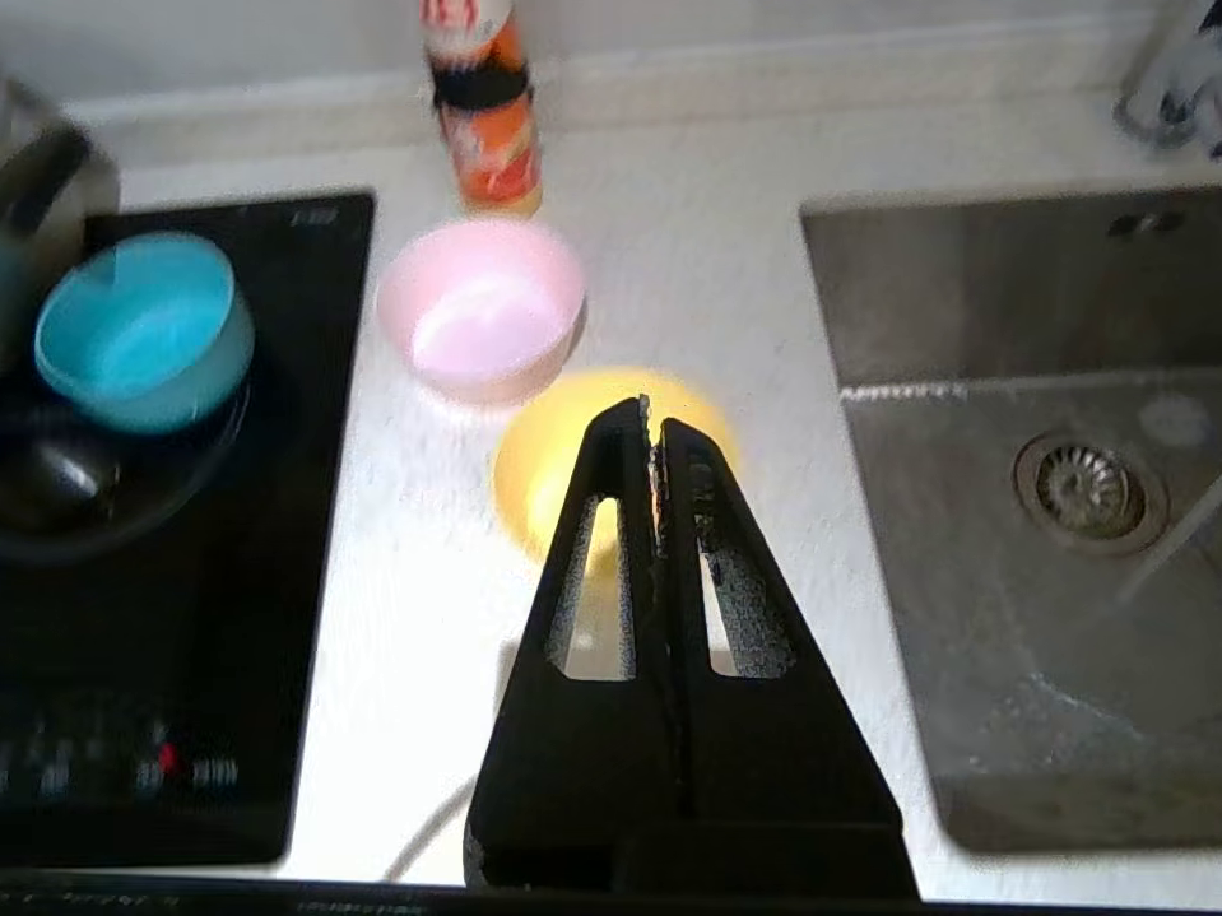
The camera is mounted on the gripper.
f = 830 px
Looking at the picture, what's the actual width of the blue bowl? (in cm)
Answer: My estimate is 11.7 cm.
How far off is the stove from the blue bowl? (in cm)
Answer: I get 17.6 cm.
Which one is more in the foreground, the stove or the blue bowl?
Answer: The stove is the nearer one.
